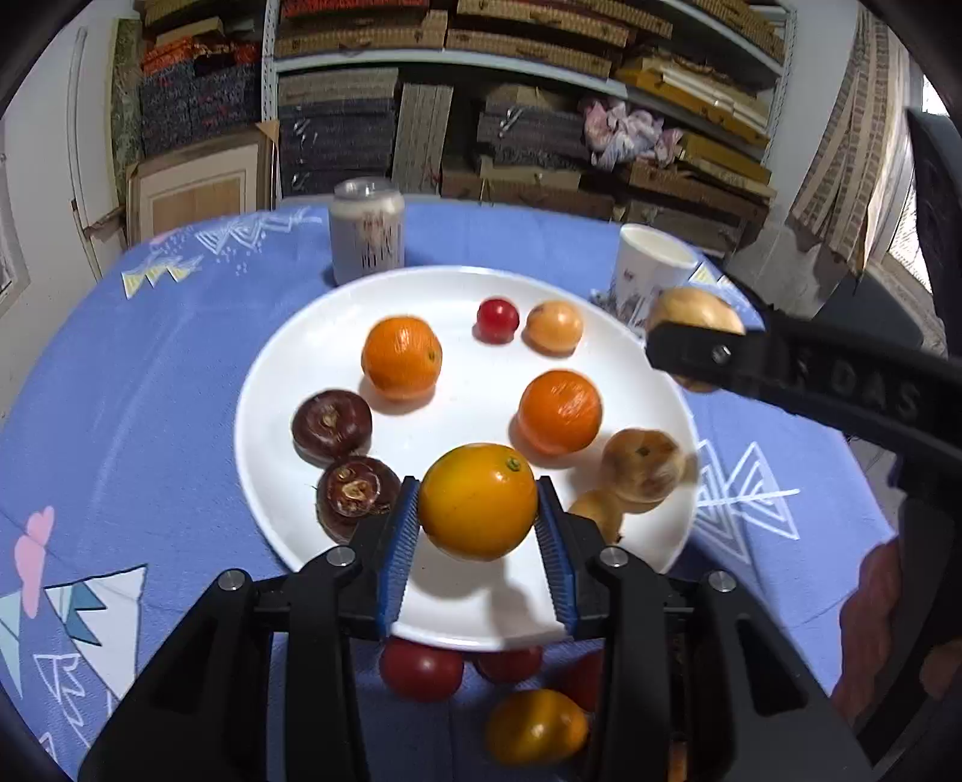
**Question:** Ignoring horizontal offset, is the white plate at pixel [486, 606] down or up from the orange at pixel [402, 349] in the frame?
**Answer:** Down.

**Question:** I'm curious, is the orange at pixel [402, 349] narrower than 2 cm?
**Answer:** No.

